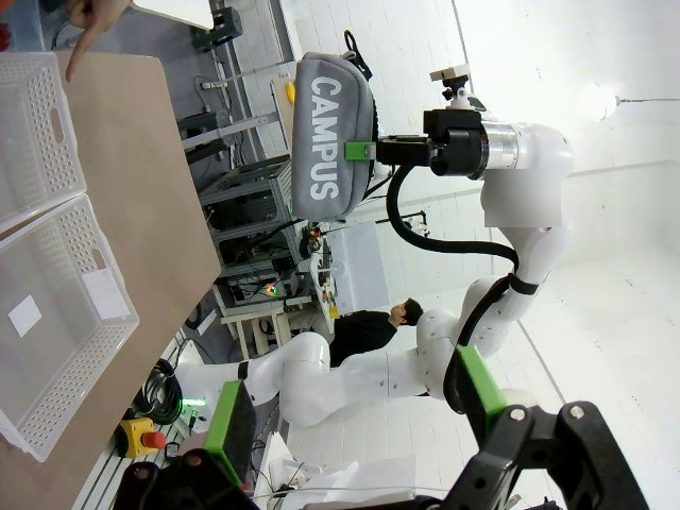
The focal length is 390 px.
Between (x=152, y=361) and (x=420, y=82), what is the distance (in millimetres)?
3063

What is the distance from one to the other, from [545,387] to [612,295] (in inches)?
48.41

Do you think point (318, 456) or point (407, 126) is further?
point (407, 126)

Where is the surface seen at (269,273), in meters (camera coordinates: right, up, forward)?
(-0.433, -0.070, 2.622)

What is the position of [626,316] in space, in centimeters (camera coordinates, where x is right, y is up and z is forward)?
(228.1, -40.9, 235.7)

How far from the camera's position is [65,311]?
493mm

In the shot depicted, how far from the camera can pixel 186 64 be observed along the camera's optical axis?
2493 mm

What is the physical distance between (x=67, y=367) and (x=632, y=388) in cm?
265.8

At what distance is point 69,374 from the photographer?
0.42 metres

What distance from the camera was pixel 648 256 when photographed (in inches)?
113.89

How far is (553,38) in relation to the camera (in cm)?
256.2

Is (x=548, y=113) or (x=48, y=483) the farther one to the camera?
(x=548, y=113)

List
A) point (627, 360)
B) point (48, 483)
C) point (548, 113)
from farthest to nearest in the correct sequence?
point (548, 113) → point (627, 360) → point (48, 483)

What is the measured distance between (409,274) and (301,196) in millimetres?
3256

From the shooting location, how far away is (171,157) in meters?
0.82

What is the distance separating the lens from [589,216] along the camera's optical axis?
310.6 centimetres

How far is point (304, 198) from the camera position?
0.51 meters
